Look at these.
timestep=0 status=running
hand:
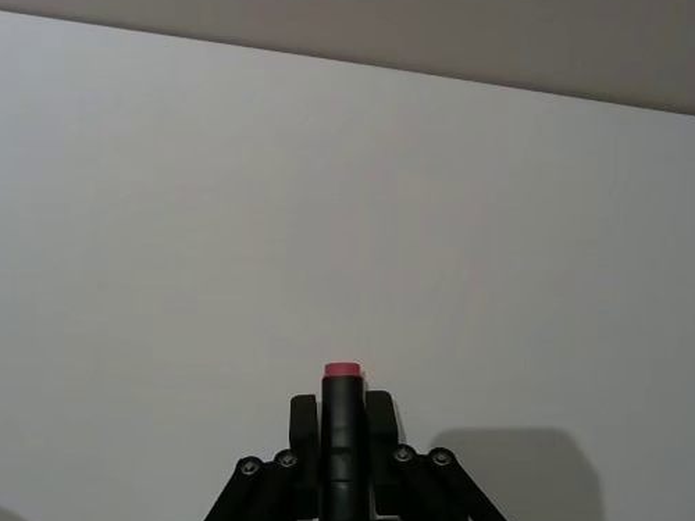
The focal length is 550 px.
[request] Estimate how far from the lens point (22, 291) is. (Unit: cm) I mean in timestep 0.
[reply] 21.1 centimetres
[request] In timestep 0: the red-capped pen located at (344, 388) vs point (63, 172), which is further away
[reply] point (63, 172)
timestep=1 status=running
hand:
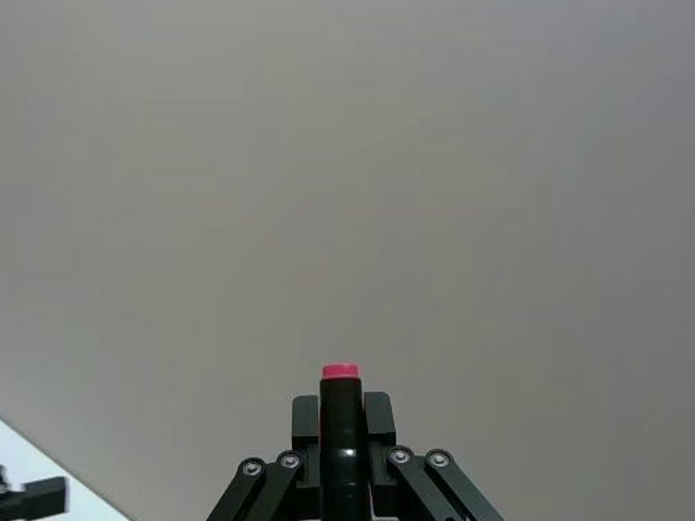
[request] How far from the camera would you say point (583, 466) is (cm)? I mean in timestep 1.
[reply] 28.3 centimetres
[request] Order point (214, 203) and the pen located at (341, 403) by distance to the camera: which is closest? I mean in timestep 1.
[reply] the pen located at (341, 403)
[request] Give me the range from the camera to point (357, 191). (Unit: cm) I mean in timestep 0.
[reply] 22.8 centimetres
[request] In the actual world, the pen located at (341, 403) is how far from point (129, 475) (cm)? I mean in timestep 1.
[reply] 39.6 centimetres
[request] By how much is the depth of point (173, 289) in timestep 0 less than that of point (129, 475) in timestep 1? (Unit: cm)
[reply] 25.7 centimetres
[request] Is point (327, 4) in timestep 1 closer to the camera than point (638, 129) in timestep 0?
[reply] nope
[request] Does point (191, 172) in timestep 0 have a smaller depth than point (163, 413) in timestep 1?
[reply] yep
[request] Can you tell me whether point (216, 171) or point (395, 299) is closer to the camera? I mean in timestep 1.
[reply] point (395, 299)
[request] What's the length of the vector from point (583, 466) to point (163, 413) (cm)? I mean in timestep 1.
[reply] 31.2 centimetres
